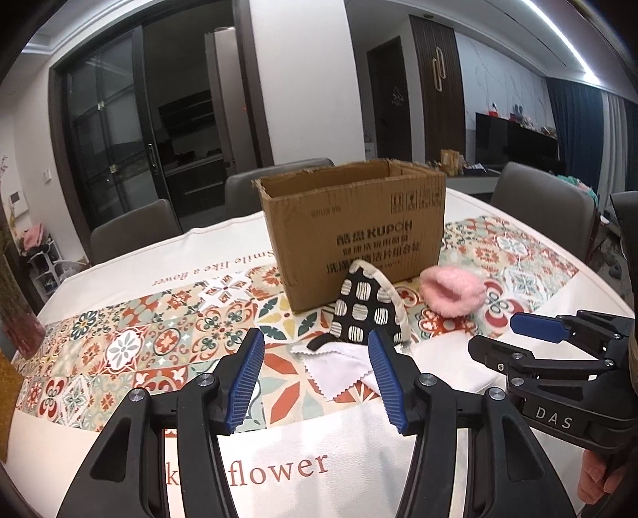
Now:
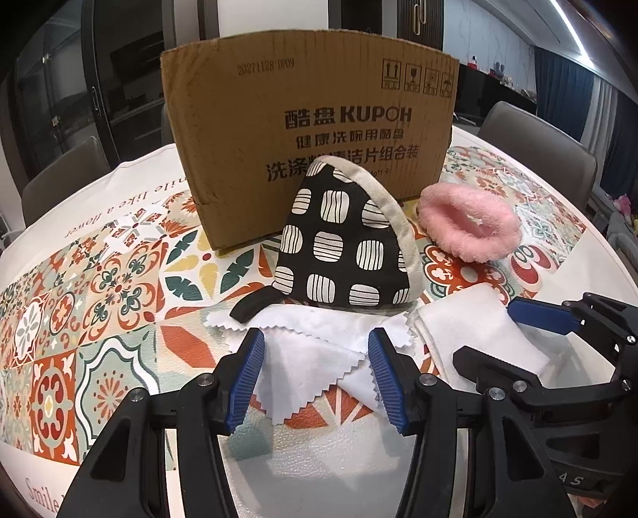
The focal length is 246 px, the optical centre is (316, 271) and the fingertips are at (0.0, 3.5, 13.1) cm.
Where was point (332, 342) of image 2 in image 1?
[360, 359]
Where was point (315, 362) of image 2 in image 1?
[350, 368]
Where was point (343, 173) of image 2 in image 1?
[368, 272]
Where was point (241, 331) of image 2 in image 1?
[312, 355]
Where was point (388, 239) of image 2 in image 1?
[390, 307]
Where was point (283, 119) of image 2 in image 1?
[336, 240]
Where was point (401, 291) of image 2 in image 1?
[397, 335]
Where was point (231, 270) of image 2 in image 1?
[303, 323]
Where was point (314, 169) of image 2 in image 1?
[353, 269]
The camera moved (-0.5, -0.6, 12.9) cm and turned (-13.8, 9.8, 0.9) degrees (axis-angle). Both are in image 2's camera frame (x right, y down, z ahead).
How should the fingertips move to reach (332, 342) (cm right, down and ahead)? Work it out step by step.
Same point in image 1: (360, 359)
Lens distortion: too large to triangulate
Depth ≈ 12.3 cm
Right of the camera = (x − centre x) × depth ÷ focal length = (332 − 316) × 12.3 ÷ 246 = 0.8 cm
Down from the camera = (y − centre y) × depth ÷ focal length = (342 − 271) × 12.3 ÷ 246 = 3.6 cm
From the fingertips = (right, down, depth) − fingertips = (0.8, 3.6, 12.3) − (0.0, 3.5, 13.1) = (0.8, 0.1, -0.8) cm
Between the fingers? yes
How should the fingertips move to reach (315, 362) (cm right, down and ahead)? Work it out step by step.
Same point in image 1: (350, 368)
Lens distortion: too large to triangulate
Depth ≈ 11.8 cm
Right of the camera ≈ 0.0 cm
Down from the camera ≈ 4.6 cm
From the fingertips = (right, down, depth) − fingertips = (0.0, 4.6, 11.8) − (0.0, 3.5, 13.1) = (0.0, 1.1, -1.3) cm
Between the fingers? yes
